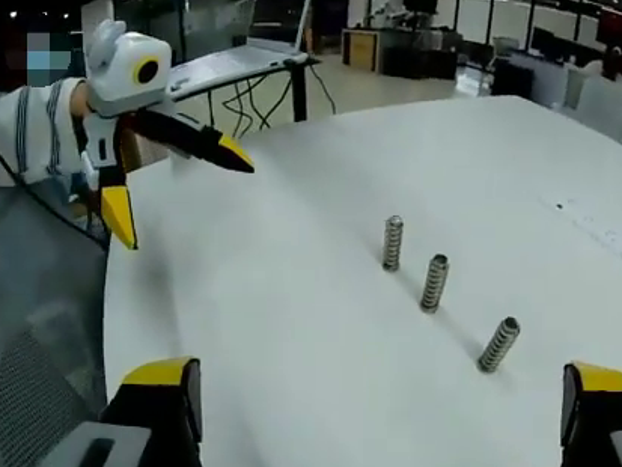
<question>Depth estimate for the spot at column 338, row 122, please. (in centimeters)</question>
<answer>Looks like 64.3 centimeters.</answer>
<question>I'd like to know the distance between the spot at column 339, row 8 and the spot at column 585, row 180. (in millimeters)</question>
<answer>The distance is about 6410 millimeters.</answer>
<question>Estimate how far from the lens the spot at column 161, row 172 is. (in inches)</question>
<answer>Around 20.7 inches.</answer>
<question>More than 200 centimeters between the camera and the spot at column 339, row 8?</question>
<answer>Yes</answer>
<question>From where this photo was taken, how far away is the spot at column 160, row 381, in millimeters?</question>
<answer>I'd say 86 millimeters.</answer>
